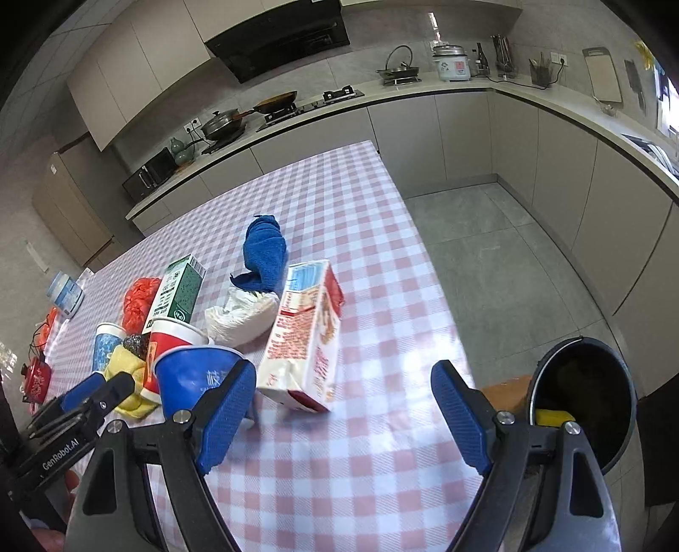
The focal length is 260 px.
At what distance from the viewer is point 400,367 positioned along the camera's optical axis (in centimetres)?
18.6

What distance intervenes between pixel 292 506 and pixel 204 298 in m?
0.277

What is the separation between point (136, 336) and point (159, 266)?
255mm

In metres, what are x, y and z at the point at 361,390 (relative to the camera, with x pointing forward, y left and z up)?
(0.184, -0.015, -0.072)

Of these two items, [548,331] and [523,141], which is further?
[523,141]

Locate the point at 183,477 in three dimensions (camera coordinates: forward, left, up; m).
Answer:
(0.046, 0.041, -0.048)

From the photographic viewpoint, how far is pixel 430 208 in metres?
1.685

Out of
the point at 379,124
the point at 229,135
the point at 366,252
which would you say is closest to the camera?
the point at 366,252

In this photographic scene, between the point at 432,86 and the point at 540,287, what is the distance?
4.369 ft

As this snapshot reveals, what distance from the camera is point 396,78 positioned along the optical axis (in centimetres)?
132.1

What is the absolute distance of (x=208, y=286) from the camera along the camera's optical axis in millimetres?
335

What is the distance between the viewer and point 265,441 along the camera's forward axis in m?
0.176

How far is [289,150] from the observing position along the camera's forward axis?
1468mm

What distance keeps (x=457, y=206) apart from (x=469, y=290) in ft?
2.434

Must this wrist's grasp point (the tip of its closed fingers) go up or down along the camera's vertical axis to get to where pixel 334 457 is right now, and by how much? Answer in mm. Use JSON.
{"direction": "down", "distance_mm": 77}

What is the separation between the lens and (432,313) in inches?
8.09

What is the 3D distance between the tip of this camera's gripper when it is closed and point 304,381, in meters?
0.032

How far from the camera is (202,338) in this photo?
0.746 ft

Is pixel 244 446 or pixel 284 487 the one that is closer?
pixel 284 487

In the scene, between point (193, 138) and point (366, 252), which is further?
point (193, 138)

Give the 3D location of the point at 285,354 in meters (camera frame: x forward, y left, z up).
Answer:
(0.163, 0.036, -0.040)

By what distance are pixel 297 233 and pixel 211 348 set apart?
0.217 m

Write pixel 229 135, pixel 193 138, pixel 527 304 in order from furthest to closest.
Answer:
pixel 193 138 > pixel 229 135 > pixel 527 304

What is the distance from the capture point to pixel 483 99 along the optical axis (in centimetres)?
116.1

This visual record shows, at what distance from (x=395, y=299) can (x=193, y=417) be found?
0.615 ft

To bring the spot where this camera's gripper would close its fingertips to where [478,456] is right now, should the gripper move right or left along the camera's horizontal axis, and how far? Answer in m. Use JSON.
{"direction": "right", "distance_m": 0.042}

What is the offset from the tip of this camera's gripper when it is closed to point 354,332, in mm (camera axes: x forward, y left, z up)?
(89, -11, 3)
